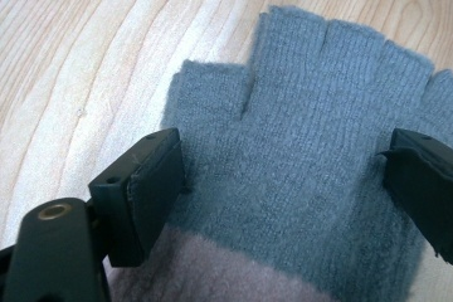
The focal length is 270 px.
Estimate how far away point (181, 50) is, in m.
0.125
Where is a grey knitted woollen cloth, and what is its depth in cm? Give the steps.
Location: (286, 121)
Opposite edges: (259, 261), (358, 25)
Apparent span = √((358 − 259)² + (261 − 25)²) = 256 px
Real span ≈ 9.5 cm
Depth = focal length × real span ÷ apparent span = 270 × 9.5 ÷ 256 = 10.0 cm
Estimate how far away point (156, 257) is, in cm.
8.9
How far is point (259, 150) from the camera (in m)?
0.095
